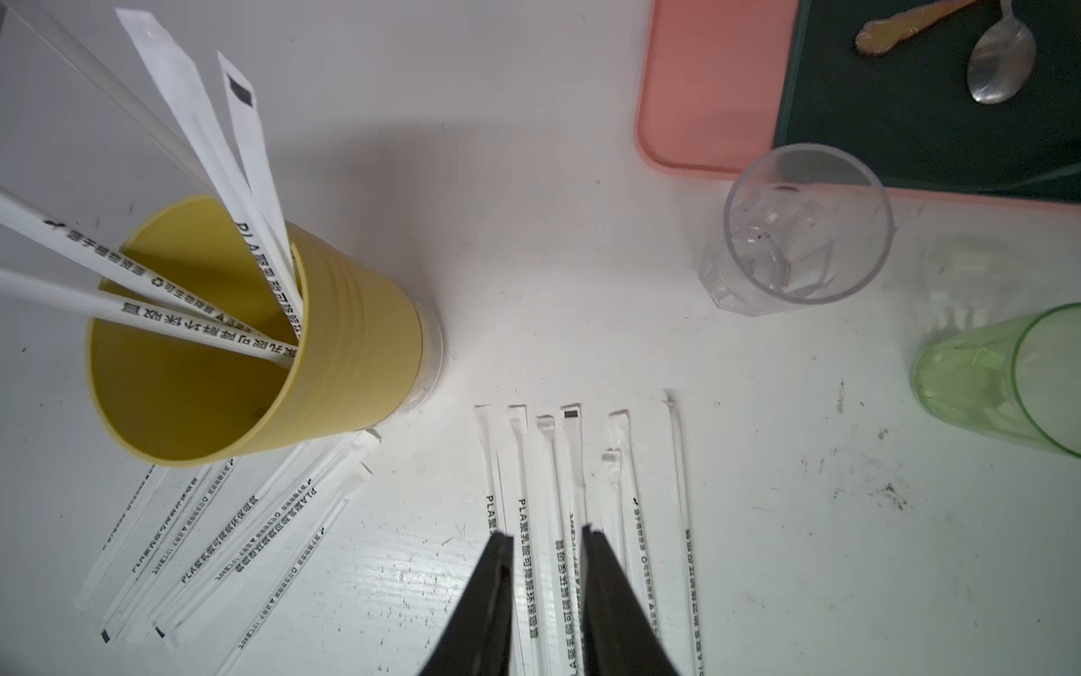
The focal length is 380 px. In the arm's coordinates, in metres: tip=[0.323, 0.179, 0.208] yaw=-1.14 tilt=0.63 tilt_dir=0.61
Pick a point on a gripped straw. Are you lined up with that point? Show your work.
Gripped straw: at (107, 306)
Spot straight below the gripper: (578, 448)
Gap right in the image ~ -0.209 m
Gap up in the image ~ 0.073 m
Image right, in the arm's axes = (cos(yaw), sin(yaw)) = (cos(-1.14), sin(-1.14)) = (0.418, -0.909)
Image up, in the arm's axes = (-sin(yaw), cos(yaw)) = (0.909, 0.418)
Move = gap right * image right + gap up * image up = -0.209 * (0.418, -0.909) + 0.073 * (0.909, 0.418) = (-0.021, 0.220) m
New position = tip + move = (0.323, 0.179) + (-0.021, 0.220) = (0.302, 0.399) m
Length of the move = sqrt((-0.021)**2 + 0.220**2) = 0.221 m
Lined up (within 0.02 m)? 0.221 >= 0.02, so no
